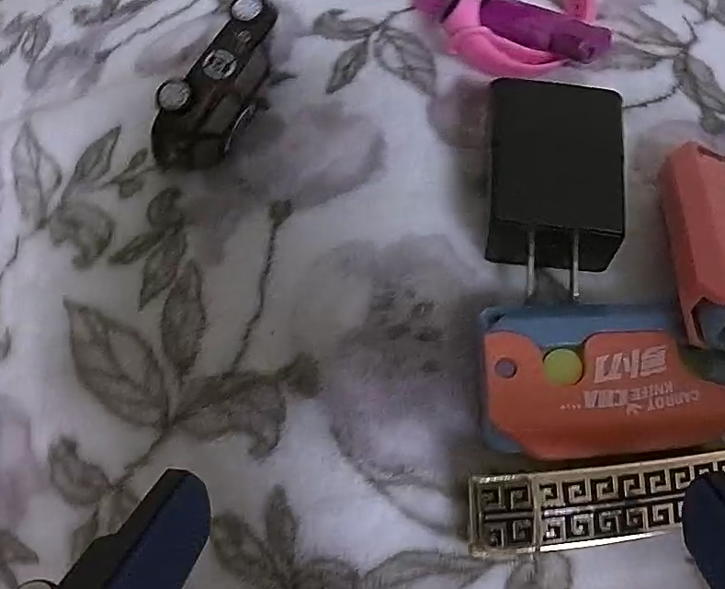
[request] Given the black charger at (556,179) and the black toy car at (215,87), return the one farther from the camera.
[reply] The black toy car.
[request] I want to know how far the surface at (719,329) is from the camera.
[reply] Around 121 millimeters.
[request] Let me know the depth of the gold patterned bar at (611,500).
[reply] Around 129 millimeters.
